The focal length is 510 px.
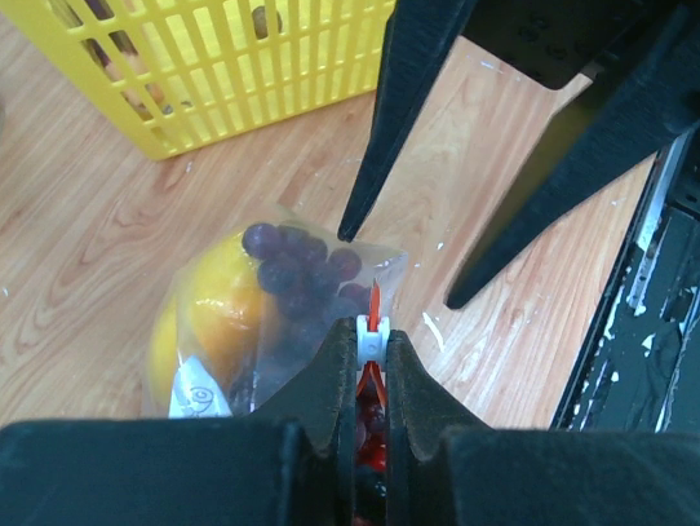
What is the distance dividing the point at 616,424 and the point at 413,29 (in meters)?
0.370

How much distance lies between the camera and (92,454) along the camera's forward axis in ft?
0.108

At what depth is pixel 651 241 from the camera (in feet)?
1.395

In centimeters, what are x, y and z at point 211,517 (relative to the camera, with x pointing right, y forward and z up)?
(-0.8, 3.0, -1.5)

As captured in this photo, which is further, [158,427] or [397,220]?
[397,220]

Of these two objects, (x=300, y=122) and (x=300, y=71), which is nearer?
(x=300, y=71)

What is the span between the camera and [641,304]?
0.406m

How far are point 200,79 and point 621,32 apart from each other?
10.99 inches

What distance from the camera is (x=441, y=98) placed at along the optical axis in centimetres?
45.9

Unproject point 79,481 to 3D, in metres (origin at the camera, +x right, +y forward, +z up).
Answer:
(-0.017, 0.032, -0.014)

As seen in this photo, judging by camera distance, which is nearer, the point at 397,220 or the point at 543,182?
the point at 543,182

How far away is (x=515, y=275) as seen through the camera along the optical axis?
0.408 meters

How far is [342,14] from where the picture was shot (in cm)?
33.6

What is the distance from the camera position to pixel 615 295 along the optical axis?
0.408m

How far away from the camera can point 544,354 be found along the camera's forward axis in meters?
0.389

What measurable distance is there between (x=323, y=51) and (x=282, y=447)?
1.214 feet

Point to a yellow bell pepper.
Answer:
(218,313)
